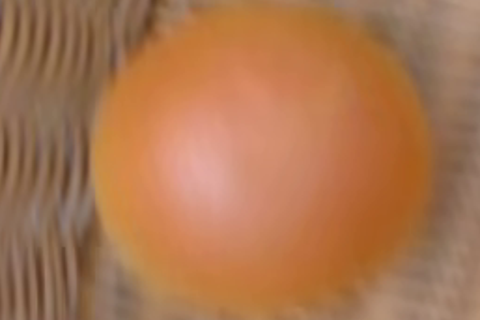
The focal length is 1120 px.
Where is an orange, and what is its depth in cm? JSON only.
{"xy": [262, 152], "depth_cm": 21.1}
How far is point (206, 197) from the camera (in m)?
0.214
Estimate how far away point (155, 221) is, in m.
0.220
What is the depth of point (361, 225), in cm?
21.3
